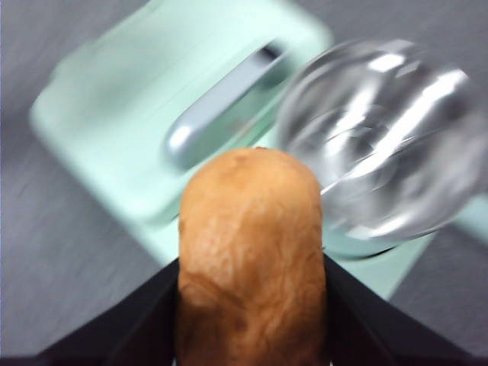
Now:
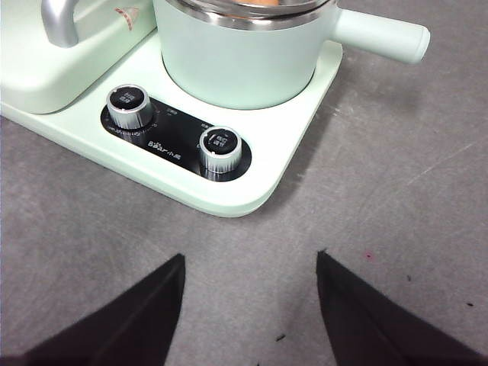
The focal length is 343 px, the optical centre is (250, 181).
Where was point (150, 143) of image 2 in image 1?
hidden
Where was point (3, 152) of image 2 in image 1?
[102, 226]
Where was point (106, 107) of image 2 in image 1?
hidden
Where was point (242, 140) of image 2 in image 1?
hidden
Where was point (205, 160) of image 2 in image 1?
hidden
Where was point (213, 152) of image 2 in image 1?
hidden
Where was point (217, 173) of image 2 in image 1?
hidden
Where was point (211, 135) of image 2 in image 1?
hidden
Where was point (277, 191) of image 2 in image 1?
hidden
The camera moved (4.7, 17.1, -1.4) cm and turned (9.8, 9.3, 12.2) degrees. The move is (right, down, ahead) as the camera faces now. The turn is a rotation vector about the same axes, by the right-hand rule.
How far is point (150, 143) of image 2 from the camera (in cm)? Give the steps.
Same point in image 1: hidden, so can't triangulate
Depth ≈ 28.3 cm
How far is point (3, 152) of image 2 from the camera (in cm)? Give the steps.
Same point in image 1: (102, 226)
Lens distortion: small
With the camera's turn undone = (102, 226) rotated by (-9.8, -9.3, -12.2) degrees = (43, 336)
Parallax in y = 336 - 152 = 184 px
Pixels from centre = 336 - 181 = 155 px
Depth = (focal length · move down - pixels from centre · move ahead) / parallax = (343 · 17.1 - 155 · (-1.4)) / 184 = (5865.3 - (-217)) / 184 = 6082.3 / 184 = 33.1 cm
